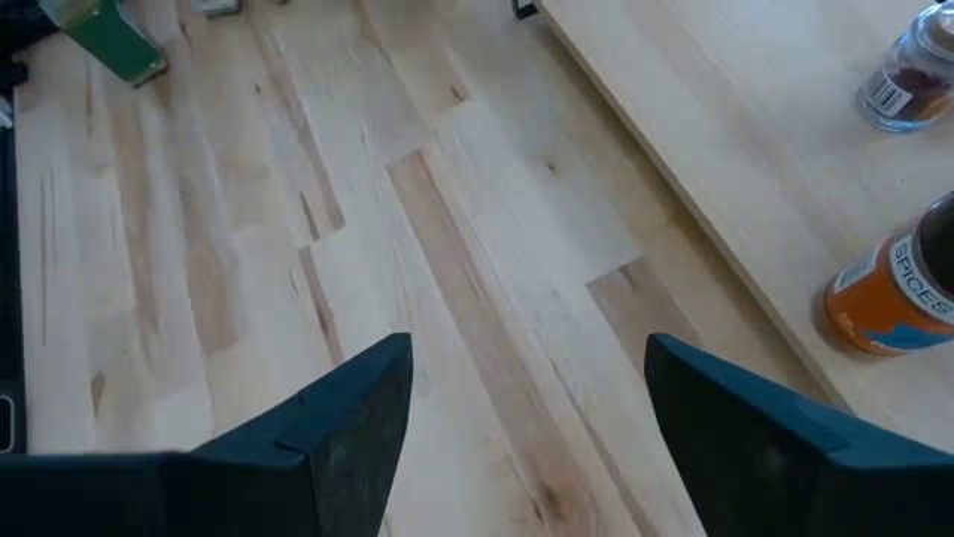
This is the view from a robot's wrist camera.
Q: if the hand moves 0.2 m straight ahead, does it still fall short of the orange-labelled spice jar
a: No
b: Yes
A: a: No
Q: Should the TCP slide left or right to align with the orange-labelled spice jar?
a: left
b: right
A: b: right
